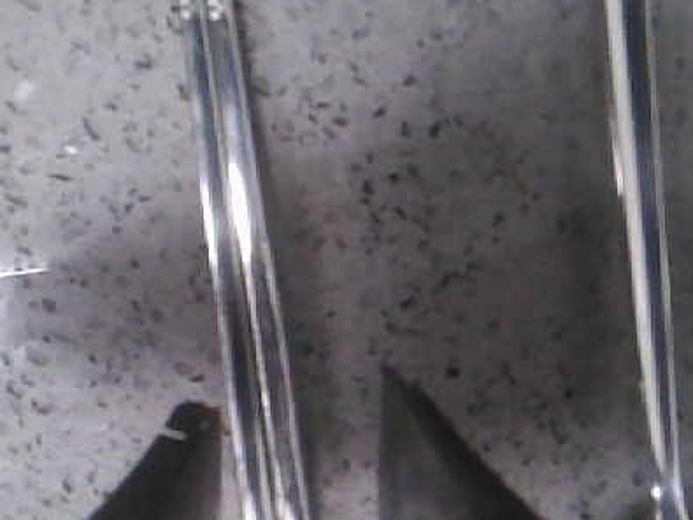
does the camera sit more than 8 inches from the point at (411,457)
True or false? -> False
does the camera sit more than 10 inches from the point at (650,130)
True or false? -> False
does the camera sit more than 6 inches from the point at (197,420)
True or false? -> False
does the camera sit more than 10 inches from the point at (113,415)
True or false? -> False
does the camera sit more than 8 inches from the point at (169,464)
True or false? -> False
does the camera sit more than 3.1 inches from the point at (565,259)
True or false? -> True
